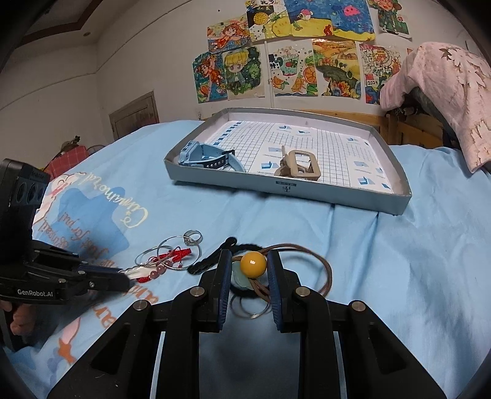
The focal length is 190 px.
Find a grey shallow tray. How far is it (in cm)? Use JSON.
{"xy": [394, 203], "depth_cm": 17.3}
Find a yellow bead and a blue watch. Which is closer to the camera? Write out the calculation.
Yellow bead: at (253, 262), depth: about 12.2 cm
Blue watch: at (200, 155), depth: about 28.3 cm
Depths: 12.2 < 28.3
Closer to the camera: yellow bead
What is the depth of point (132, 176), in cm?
29.0
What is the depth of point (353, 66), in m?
0.696
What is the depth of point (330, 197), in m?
0.202
